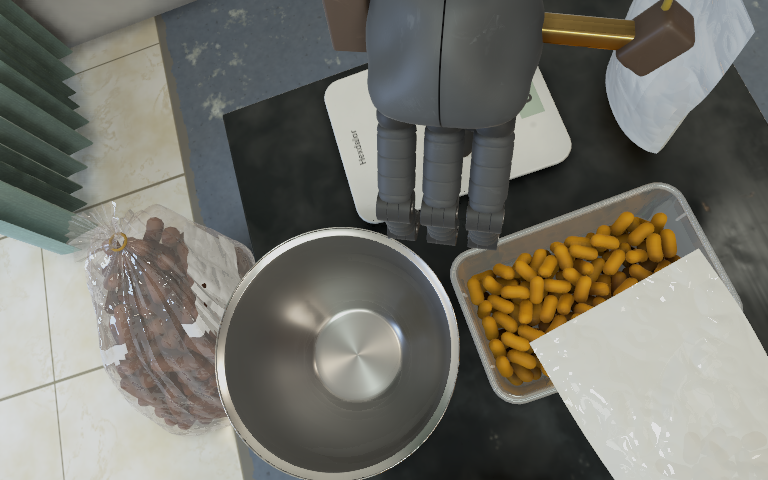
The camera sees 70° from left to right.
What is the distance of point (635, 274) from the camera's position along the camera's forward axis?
46.6 centimetres

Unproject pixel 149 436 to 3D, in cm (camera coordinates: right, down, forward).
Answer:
(-38.1, 31.9, 88.4)

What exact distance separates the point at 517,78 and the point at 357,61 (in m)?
0.83

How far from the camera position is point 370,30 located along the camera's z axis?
236 mm

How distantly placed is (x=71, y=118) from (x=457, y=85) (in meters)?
1.03

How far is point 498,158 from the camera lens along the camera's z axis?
24.8 centimetres

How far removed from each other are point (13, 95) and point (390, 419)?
805 millimetres

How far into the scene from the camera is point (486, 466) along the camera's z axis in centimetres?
47.9

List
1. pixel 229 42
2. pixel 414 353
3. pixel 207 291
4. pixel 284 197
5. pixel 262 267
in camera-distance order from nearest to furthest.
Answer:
1. pixel 262 267
2. pixel 414 353
3. pixel 284 197
4. pixel 207 291
5. pixel 229 42

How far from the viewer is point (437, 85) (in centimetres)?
21.6

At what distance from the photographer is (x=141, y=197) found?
100.6 cm

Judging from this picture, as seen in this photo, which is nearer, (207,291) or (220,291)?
(207,291)

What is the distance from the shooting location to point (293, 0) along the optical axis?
1.07 meters

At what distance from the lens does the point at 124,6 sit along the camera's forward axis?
1072mm

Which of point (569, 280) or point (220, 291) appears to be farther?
point (220, 291)

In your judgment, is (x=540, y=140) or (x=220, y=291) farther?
(x=220, y=291)

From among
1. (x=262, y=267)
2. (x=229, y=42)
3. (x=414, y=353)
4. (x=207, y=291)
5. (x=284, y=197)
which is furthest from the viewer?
(x=229, y=42)

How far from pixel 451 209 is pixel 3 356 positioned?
1.02 meters

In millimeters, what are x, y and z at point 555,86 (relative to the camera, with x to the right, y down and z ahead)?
(177, -159, 563)

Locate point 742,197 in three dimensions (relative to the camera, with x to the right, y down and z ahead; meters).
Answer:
(0.331, -0.039, 0.503)

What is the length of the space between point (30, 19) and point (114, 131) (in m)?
0.24

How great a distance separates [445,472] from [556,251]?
219 millimetres

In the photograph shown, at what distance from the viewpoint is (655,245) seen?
46.9 centimetres
